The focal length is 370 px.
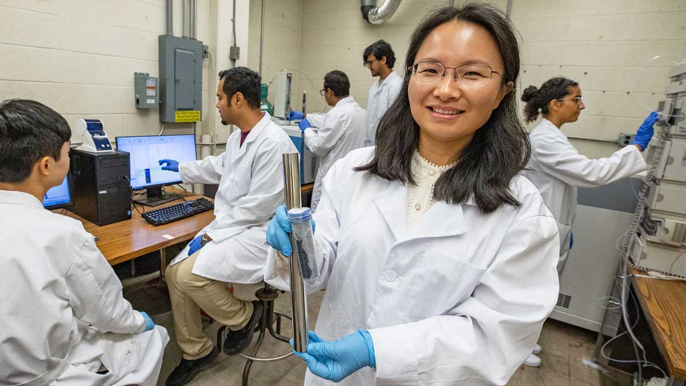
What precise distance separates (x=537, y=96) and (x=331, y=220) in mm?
1726

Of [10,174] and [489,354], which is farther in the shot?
[10,174]

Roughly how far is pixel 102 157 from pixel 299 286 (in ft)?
4.41

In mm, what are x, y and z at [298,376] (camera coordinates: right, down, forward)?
(-225, 922, 1856)

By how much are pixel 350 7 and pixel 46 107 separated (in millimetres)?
3247

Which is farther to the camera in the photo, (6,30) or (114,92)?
(114,92)

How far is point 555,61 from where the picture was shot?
9.70 ft

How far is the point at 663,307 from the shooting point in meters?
1.32

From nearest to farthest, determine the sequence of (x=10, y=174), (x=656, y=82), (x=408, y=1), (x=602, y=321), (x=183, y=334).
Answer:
(x=10, y=174) → (x=183, y=334) → (x=602, y=321) → (x=656, y=82) → (x=408, y=1)

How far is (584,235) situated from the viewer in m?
2.26

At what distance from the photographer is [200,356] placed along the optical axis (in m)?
1.78

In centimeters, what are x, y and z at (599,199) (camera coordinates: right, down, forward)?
(157, 4, 225)

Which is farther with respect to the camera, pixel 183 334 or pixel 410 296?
pixel 183 334

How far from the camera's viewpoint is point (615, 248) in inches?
86.4

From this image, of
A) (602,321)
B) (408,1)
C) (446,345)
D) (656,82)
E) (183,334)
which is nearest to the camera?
(446,345)

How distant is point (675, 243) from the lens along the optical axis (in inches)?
60.1

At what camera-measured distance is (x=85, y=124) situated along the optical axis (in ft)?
5.49

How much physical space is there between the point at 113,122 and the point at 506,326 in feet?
8.01

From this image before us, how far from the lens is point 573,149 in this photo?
1931mm

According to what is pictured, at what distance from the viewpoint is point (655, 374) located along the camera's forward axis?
1.82 m

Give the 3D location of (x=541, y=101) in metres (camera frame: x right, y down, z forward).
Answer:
(1.10, -0.50, 2.04)

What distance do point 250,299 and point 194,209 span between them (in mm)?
612

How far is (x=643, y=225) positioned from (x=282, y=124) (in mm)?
2478
